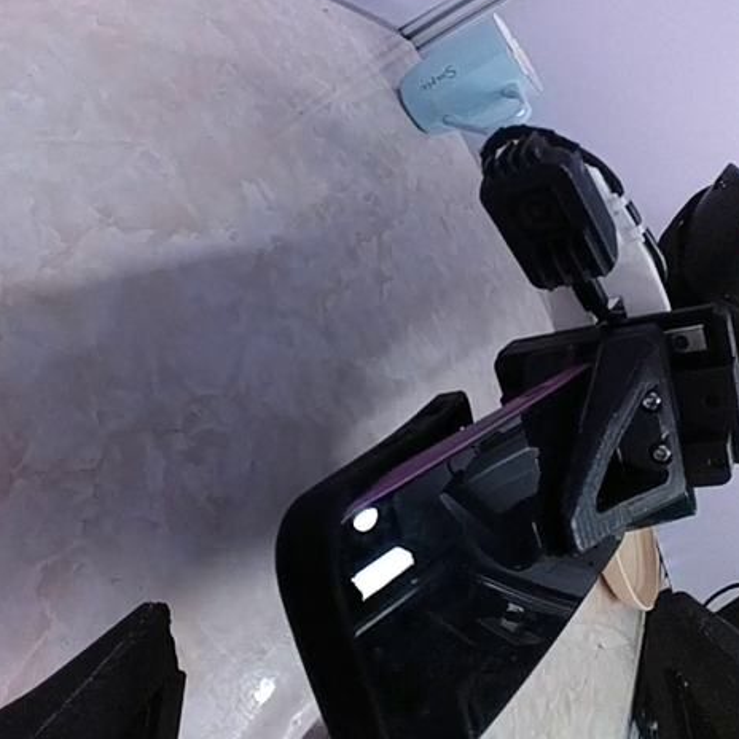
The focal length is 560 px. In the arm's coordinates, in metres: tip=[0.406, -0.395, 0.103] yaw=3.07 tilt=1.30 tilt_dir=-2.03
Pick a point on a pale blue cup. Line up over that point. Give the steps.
Pale blue cup: pixel (473, 85)
Spot straight below the gripper: (408, 636)
Offset right in the picture ≈ 0.115 m
Offset up in the picture ≈ 0.422 m
Picture right, in the arm's axes = (cos(yaw), sin(yaw)) = (cos(3.07), sin(3.07)) = (-0.997, 0.072)
Picture up, in the arm's axes = (-sin(yaw), cos(yaw)) = (-0.072, -0.997)
Move = offset right × picture right + offset up × picture up = 0.115 × (-0.997, 0.072) + 0.422 × (-0.072, -0.997) = (-0.145, -0.412) m
Goal = tip + move = (0.406, -0.395) + (-0.145, -0.412) = (0.261, -0.807) m
Distance to move = √((-0.145)² + (-0.412)²) = 0.437 m
Already lined up (within 0.02 m)? 0.437 ≥ 0.02, so no
